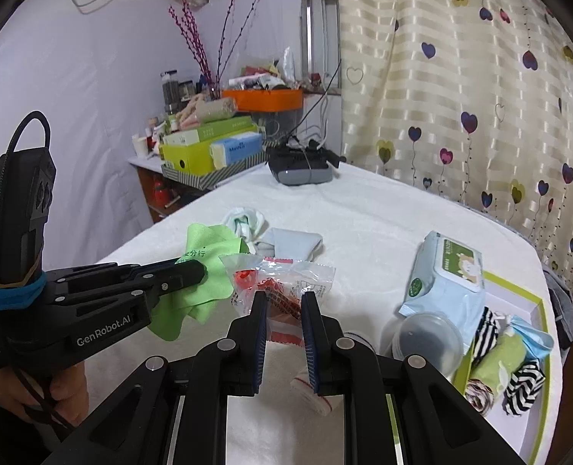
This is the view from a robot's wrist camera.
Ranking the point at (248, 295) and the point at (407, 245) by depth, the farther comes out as the point at (407, 245).
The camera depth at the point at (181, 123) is 843 mm.
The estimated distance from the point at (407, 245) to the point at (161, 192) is 1055 mm.
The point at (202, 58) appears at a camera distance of 775 mm.
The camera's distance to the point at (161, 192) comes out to 1007 mm.
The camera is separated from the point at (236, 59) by 686 mm.
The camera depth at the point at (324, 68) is 757 mm.
